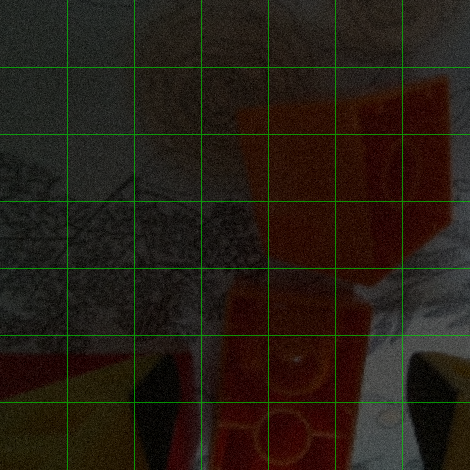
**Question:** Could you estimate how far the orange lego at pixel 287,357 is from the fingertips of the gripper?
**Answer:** 4 mm.

